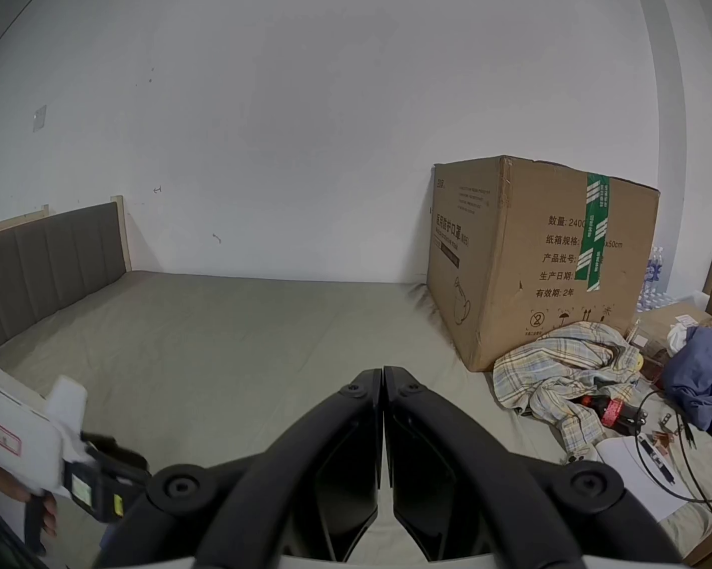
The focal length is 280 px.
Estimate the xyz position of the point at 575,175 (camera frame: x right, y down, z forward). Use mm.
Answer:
(462, -221, 448)

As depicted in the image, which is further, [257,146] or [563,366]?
[257,146]

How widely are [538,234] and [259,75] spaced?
1.16 m

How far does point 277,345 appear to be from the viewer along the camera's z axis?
2.413 ft

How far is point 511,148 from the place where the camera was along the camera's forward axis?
0.97 metres

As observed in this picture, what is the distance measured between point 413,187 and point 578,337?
2.648ft

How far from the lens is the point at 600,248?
49.9cm

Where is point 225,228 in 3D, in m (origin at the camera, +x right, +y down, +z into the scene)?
(-0.576, -0.229, 1.151)

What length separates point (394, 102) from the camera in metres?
0.94

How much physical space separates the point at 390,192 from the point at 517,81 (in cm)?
75.7

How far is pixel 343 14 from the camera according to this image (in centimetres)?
79.4

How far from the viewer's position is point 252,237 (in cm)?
116.1

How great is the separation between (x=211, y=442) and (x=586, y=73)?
1.90m

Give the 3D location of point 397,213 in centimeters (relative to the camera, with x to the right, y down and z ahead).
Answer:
(16.4, -28.5, 110.6)

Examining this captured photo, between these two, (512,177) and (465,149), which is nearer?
(512,177)

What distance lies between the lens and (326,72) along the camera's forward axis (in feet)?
2.95

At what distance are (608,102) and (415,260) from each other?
1.32m

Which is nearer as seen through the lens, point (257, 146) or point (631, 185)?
point (631, 185)

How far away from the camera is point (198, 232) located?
116.2 cm

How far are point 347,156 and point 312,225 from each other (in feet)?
1.02

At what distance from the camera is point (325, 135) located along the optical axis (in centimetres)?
99.9
